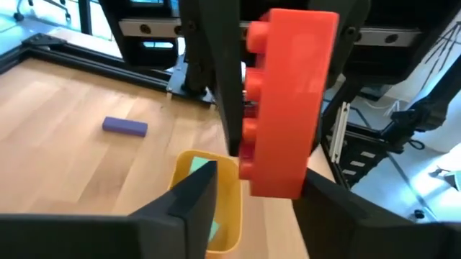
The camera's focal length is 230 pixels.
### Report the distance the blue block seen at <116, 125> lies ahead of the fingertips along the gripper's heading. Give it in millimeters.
310

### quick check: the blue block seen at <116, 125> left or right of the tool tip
left

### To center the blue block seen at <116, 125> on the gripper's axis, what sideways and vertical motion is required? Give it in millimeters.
left 227, down 80

